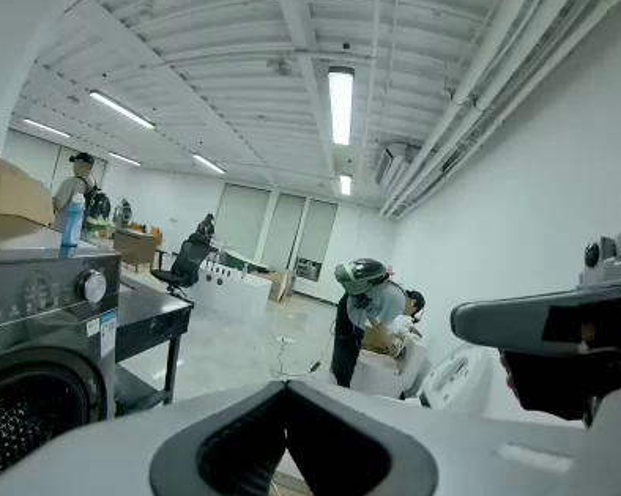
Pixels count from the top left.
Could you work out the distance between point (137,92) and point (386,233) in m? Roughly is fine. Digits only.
5.0
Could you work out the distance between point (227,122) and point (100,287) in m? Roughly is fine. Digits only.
3.7
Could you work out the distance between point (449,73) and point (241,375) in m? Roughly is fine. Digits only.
3.1
